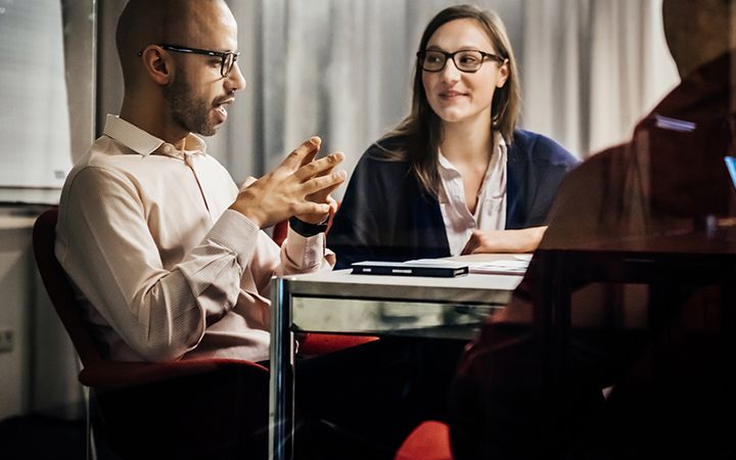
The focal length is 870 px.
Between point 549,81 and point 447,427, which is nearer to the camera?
point 447,427

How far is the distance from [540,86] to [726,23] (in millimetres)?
382

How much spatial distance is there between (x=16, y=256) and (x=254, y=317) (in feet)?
2.40

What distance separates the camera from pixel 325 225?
6.37 ft

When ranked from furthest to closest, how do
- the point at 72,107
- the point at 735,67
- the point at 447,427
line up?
the point at 72,107, the point at 735,67, the point at 447,427

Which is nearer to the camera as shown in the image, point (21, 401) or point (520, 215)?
point (520, 215)

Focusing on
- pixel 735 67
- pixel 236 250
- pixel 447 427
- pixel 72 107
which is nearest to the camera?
pixel 447 427

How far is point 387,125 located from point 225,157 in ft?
1.26

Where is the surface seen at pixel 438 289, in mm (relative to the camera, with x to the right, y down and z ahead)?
(107, 91, 1328)

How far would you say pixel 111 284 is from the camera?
69.7 inches

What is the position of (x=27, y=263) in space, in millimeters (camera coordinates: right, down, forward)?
(-882, 86, 2258)

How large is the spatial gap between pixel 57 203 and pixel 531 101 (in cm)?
106

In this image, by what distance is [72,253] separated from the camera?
1.78 metres

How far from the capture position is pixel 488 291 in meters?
1.30

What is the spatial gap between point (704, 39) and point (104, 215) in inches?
47.1

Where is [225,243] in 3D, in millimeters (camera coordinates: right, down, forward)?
(-295, 29, 1803)

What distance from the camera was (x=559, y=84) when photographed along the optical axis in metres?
1.77

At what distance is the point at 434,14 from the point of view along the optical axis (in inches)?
73.4

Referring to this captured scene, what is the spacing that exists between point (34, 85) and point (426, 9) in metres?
1.06

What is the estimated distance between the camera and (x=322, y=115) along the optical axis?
197cm

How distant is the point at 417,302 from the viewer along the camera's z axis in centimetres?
134

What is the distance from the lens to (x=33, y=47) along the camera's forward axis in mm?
2242
